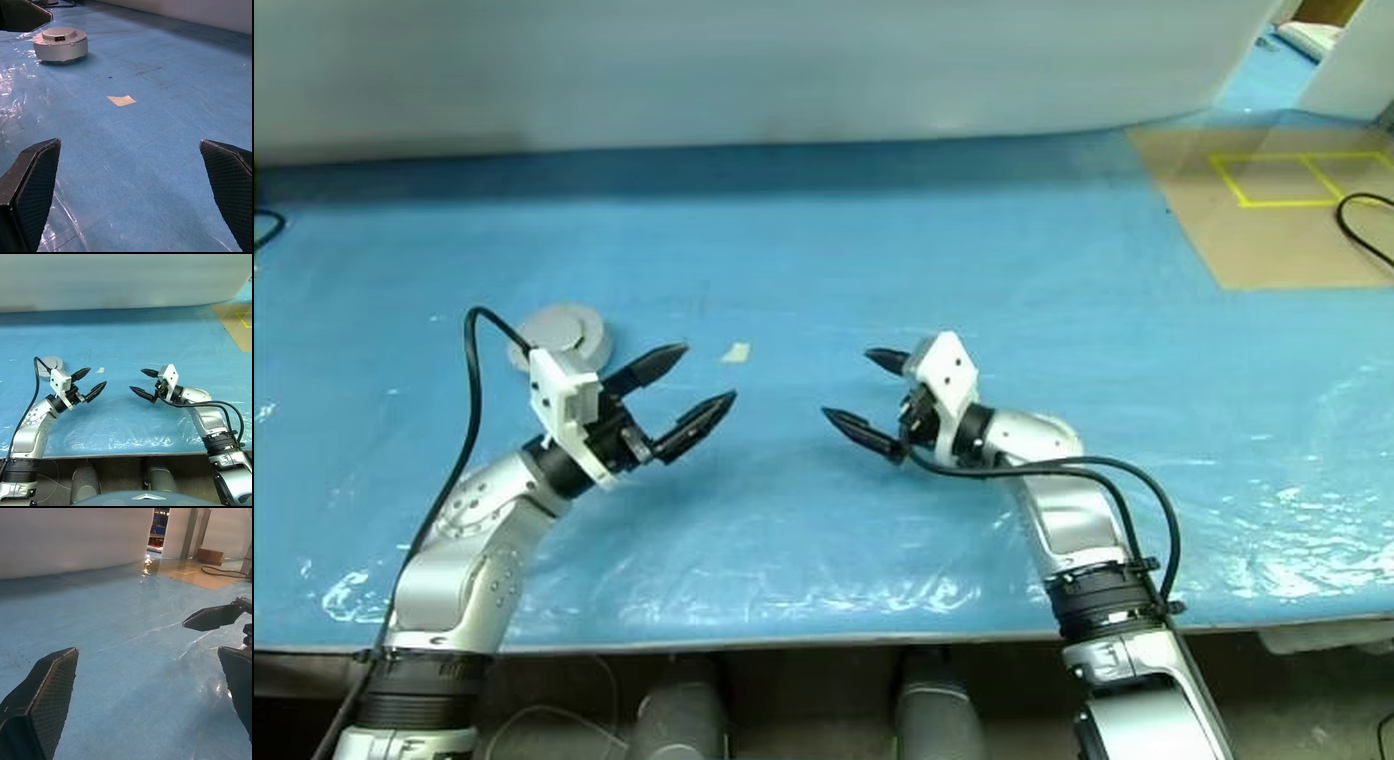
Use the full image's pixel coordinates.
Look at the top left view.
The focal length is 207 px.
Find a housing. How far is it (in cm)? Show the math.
Position in the image: (61, 44)
Opposite edges: (33, 44), (87, 44)
Size in the image = 87 - 33 = 54 px
True size ≈ 8.6 cm
Distance from the camera = focal length × true size / size in the image = 207 × 8.6 / 54 = 33.0 cm
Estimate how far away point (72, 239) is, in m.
0.130
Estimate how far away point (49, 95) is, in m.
0.267
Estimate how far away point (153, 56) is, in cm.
38.4
